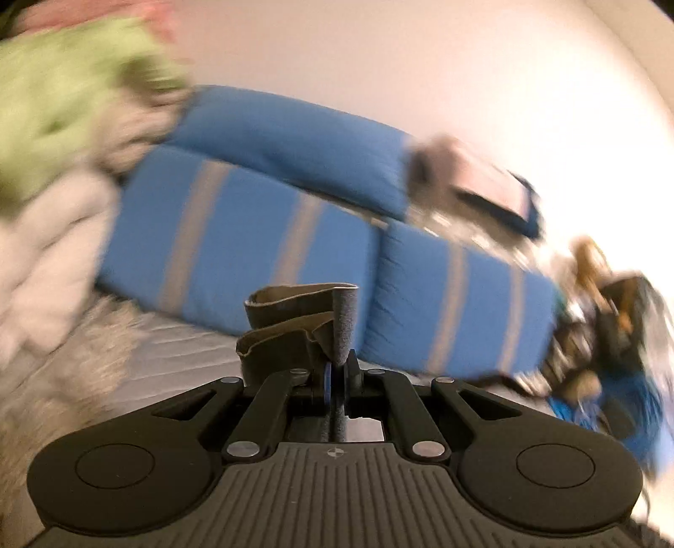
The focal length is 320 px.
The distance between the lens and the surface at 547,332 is 773 millimetres.
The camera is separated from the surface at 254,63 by 760 millimetres.
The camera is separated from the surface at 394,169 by 776 millimetres.
